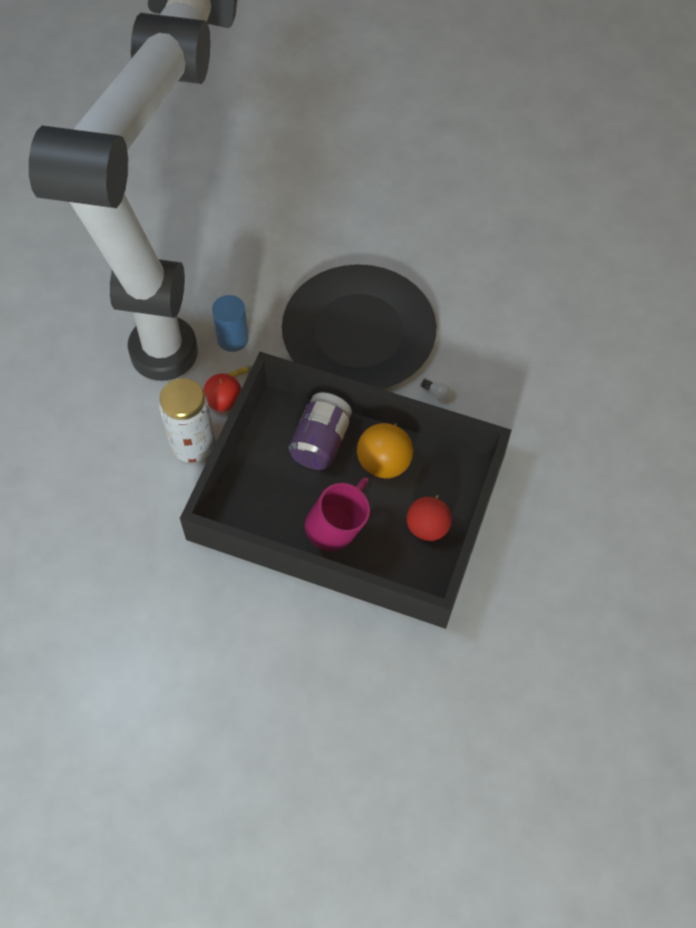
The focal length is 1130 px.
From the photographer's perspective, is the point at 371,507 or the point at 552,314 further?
the point at 552,314

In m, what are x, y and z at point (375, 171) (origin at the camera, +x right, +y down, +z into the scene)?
(0.049, -0.516, 1.990)

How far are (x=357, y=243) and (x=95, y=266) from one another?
442mm

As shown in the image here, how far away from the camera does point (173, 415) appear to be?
1.592 metres

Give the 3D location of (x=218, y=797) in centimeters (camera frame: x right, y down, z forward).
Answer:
(-16.9, 43.7, 147.9)

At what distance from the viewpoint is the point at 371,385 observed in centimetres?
176.4

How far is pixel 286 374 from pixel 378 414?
0.153 metres

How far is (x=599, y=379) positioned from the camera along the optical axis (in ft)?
5.869

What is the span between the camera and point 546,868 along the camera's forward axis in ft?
4.722

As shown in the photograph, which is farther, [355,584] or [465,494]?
[465,494]

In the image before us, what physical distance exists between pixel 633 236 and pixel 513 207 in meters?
0.210

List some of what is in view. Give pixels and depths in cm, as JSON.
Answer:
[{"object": "jar", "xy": [187, 420], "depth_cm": 160.4}]

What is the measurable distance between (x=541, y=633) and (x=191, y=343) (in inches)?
27.47

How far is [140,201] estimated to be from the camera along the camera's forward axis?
6.413 ft

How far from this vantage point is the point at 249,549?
1.594m

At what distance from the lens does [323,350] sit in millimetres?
1806

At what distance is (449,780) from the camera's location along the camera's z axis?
149.1cm

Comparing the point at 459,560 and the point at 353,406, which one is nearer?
the point at 459,560
